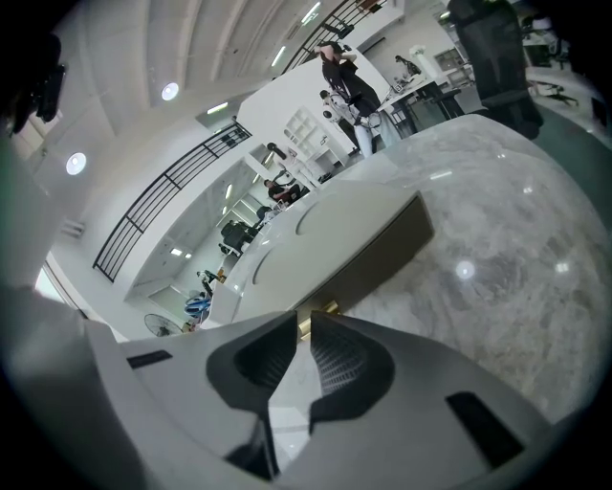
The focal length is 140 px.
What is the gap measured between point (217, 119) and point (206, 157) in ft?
9.523

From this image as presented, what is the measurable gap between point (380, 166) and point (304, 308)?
0.292m

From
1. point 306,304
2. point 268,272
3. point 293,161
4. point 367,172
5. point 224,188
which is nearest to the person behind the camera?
point 306,304

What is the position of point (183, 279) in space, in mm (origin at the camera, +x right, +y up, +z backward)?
(-5704, -1815, -5240)

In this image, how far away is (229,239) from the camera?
8.835 feet

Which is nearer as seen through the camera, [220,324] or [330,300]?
[330,300]

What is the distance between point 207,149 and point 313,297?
5397 mm

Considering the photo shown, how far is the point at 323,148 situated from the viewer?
11.094 ft

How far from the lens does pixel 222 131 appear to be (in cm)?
374.3

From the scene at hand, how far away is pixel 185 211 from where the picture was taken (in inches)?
117.45

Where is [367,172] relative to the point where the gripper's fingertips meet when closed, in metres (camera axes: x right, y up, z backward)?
(0.135, 0.199, -0.175)

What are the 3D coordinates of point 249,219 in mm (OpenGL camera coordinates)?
(-3193, 1116, -7433)

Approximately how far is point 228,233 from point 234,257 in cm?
50.1

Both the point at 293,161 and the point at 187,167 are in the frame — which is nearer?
the point at 293,161

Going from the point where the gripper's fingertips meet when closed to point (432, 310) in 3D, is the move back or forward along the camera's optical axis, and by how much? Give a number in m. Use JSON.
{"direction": "back", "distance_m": 0.030}

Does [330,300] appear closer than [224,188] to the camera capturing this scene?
Yes

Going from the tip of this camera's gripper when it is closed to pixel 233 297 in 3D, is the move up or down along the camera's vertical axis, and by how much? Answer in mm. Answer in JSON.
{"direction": "down", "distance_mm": 116}

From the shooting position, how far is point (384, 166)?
0.241 metres

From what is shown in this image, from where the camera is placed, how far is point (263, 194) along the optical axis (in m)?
7.534

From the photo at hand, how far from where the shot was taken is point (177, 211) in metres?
2.838

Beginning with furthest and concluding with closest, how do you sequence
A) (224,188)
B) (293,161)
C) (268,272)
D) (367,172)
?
(224,188) > (293,161) > (367,172) > (268,272)

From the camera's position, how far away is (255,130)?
383.8 cm

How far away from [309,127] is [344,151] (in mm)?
1145

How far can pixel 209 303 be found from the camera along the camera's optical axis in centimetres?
35.1

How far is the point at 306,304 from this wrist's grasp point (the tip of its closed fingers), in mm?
12

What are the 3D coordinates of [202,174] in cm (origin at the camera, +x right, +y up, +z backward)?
(-292.7, 181.4, -325.7)

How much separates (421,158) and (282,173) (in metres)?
4.158
